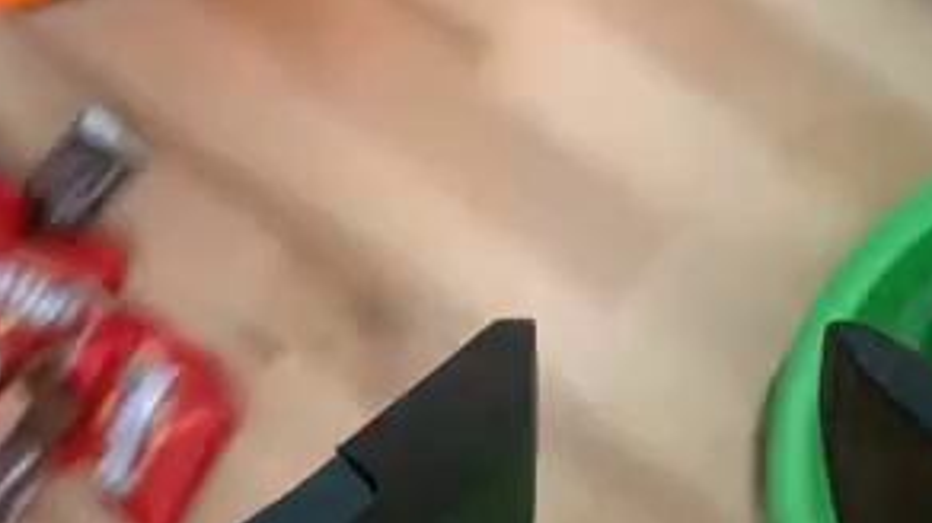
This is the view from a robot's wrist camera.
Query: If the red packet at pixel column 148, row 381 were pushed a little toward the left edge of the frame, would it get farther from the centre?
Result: yes
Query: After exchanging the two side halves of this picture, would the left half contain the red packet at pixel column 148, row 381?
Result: no
